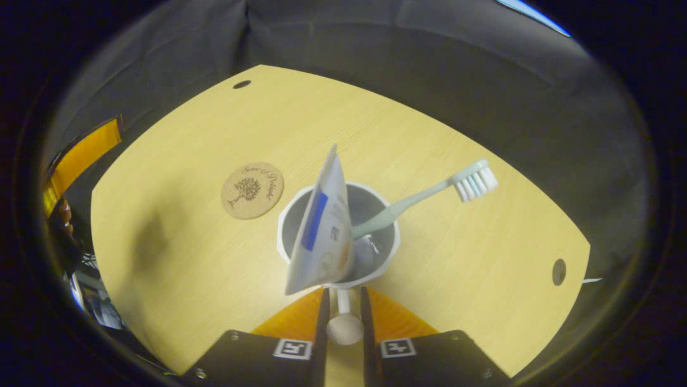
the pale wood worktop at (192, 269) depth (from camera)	192mm
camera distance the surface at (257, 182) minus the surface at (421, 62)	-70mm
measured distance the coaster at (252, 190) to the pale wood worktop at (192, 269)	147mm
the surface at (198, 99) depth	470mm
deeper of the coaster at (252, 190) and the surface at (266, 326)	The coaster at (252, 190)
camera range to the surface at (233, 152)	311mm
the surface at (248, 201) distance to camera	251mm
